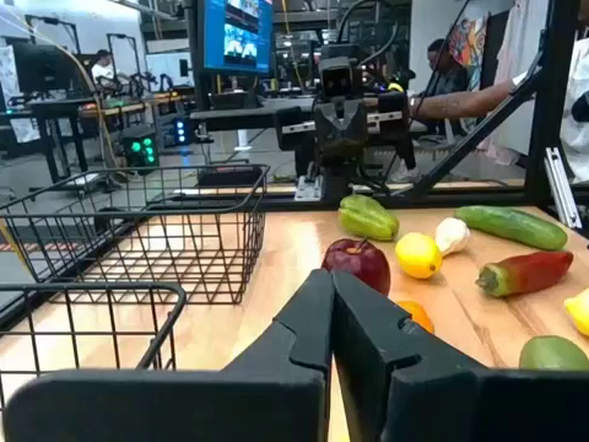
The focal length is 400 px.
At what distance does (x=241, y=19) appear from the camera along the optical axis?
146.3cm

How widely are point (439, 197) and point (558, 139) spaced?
21.7 centimetres

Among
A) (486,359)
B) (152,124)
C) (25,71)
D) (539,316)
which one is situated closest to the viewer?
(486,359)

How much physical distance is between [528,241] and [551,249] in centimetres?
3.0

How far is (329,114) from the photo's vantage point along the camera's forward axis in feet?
1.742

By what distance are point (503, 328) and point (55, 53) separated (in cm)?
511.1

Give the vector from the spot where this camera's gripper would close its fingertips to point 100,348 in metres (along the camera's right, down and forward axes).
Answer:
(-0.203, 0.106, 0.282)

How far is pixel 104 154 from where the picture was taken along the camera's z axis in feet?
16.147

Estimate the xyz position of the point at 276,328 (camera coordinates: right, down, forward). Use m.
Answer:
(-0.003, 0.019, 0.072)

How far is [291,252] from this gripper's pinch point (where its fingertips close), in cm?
47.7

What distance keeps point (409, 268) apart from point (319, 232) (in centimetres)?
20.4

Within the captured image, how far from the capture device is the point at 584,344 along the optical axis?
355 mm

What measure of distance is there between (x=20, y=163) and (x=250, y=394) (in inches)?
245.93

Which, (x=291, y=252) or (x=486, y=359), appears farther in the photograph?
(x=291, y=252)

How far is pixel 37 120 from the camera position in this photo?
4.383 m

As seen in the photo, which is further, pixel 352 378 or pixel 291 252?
pixel 291 252

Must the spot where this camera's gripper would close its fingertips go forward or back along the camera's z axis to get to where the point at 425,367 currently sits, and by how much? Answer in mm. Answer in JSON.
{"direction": "back", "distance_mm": 52}

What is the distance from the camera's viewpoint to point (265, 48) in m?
1.760

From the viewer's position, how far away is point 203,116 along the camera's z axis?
1.386 meters

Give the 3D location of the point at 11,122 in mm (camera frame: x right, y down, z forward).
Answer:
(-3383, -1182, 4728)

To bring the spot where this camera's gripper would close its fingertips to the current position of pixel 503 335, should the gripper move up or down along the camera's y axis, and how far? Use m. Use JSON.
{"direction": "down", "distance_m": 0.089}

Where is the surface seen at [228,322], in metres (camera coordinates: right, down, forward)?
(-0.070, 0.108, 0.423)

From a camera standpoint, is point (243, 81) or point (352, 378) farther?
point (243, 81)

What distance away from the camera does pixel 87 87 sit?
15.606 ft

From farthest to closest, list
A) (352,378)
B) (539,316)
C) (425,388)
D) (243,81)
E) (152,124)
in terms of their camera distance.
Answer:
(152,124), (243,81), (539,316), (352,378), (425,388)

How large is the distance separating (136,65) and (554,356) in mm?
5790

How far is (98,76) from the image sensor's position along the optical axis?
4.966 metres
